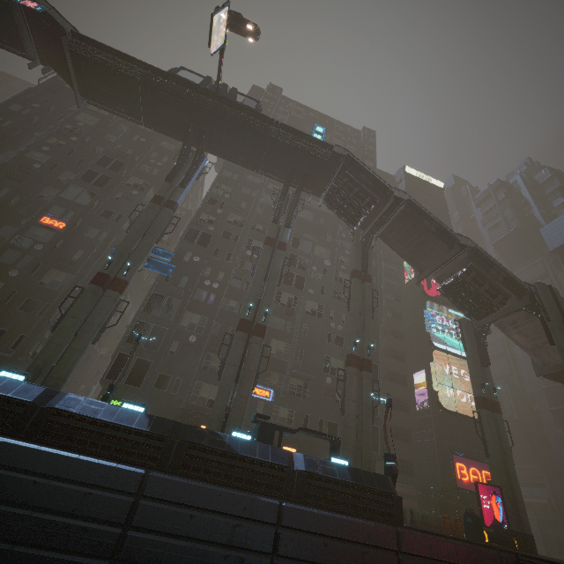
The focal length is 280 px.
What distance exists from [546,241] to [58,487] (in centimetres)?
6471

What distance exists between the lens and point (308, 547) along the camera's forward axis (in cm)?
1212

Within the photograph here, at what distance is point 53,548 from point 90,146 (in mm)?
39628

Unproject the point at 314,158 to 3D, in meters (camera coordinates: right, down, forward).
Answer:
(3.10, -11.92, 27.14)

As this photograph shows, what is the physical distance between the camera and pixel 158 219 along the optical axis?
23922 mm

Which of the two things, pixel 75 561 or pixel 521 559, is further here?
pixel 521 559

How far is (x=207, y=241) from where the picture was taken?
3119 cm

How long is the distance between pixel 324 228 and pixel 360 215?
14.0m

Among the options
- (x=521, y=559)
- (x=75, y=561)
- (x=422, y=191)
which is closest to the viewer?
(x=75, y=561)

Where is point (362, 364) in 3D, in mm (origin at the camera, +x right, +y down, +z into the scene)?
(6532, 6675, 22844)

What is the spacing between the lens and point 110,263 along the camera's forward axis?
2045cm

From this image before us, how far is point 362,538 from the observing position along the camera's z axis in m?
12.9

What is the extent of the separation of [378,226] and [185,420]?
24.9m

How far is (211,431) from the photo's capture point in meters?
14.2

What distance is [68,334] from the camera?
17453mm

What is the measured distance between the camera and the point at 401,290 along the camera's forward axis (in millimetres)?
41875

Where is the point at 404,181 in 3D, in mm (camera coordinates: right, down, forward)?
(23304, -19098, 53844)

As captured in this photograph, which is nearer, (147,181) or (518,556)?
(518,556)

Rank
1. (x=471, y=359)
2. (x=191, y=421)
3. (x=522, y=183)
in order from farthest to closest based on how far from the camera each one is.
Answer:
1. (x=522, y=183)
2. (x=471, y=359)
3. (x=191, y=421)

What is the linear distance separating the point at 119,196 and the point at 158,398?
23.4m

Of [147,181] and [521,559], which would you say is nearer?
[521,559]

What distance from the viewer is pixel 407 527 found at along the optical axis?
46.2ft

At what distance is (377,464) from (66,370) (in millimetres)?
30673
